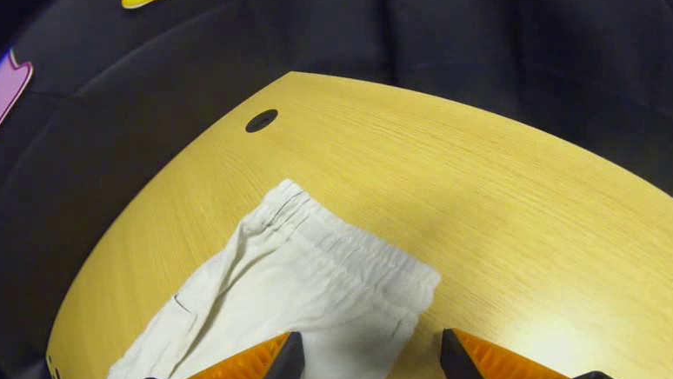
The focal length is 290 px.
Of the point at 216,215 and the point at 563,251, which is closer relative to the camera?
the point at 563,251

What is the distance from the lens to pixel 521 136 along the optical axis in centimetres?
21.4

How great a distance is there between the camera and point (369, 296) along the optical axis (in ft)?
0.519

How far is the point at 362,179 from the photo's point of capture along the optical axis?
0.792 feet

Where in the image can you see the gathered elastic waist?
(353,240)

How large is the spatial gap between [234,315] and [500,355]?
0.181m

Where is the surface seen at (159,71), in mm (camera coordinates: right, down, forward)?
(-278, -213, 332)

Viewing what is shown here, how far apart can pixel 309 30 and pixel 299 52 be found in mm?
56

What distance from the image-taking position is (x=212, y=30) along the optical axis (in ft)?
1.135

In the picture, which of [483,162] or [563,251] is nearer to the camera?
[563,251]

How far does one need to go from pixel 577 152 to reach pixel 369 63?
480mm

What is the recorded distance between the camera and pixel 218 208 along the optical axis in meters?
0.297

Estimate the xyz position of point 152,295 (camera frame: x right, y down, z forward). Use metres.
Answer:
(-0.212, 0.125, 0.242)

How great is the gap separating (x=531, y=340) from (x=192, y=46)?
0.545 meters

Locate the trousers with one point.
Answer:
[296,279]

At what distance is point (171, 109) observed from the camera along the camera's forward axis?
0.397 metres

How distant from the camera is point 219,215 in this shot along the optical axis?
0.941ft

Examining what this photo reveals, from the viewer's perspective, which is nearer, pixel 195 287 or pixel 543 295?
pixel 543 295

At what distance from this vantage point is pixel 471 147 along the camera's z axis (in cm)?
22.6
